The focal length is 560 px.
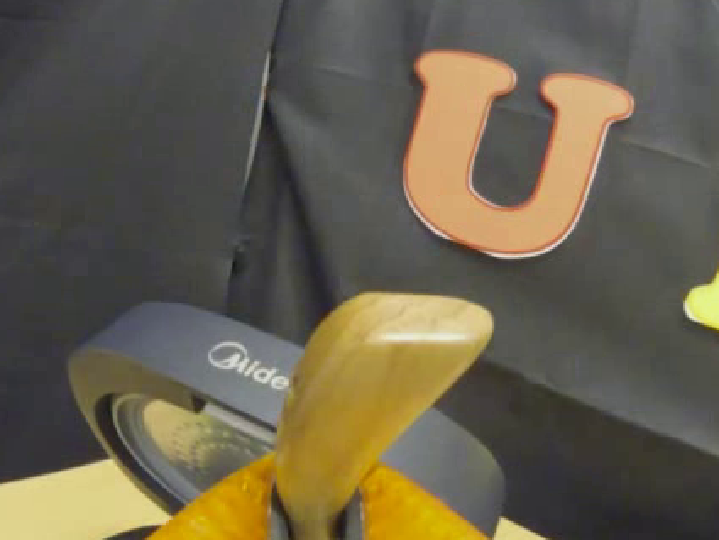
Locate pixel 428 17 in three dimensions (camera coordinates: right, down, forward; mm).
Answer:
(123, -466, 804)

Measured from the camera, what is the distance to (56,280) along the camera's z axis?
87.3 centimetres

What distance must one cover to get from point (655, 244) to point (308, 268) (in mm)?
564

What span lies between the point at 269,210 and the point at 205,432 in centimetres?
72.0

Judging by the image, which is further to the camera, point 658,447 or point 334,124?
point 334,124

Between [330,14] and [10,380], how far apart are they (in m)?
1.032

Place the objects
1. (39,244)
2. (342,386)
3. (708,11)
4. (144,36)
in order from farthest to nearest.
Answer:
1. (39,244)
2. (144,36)
3. (708,11)
4. (342,386)

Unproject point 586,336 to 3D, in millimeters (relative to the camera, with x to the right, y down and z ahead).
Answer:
(320, 107, 718)

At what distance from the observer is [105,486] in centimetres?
59.8

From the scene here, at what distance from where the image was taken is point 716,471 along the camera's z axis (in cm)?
60.3

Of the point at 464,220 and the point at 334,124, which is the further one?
the point at 334,124

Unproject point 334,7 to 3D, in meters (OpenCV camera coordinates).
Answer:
(-0.037, -0.539, 0.887)

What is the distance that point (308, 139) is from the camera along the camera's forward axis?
91.9cm

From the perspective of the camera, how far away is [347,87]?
2.895ft

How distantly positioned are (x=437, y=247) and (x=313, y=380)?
0.735m

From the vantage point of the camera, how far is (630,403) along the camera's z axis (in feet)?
2.234

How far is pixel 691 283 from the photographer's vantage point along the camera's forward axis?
64.3 cm

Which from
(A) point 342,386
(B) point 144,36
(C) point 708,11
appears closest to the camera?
(A) point 342,386

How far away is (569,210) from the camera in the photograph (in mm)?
724

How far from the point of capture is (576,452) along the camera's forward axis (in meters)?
0.718

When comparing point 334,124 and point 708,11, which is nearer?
point 708,11

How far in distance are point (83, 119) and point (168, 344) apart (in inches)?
30.77

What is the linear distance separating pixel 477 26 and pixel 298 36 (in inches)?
13.68
